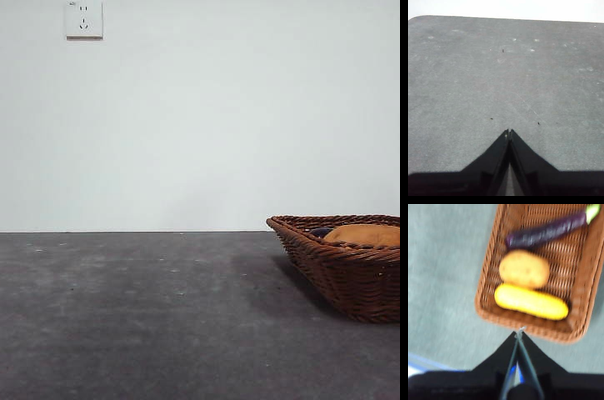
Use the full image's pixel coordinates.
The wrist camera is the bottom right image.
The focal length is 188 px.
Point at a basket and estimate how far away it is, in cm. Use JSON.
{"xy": [592, 289], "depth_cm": 28.9}
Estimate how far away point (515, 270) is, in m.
0.314
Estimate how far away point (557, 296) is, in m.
0.353
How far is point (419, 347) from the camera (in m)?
0.427
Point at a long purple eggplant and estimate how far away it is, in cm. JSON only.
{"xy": [551, 230], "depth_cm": 33.1}
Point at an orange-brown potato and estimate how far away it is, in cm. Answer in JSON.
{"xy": [524, 269], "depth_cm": 31.0}
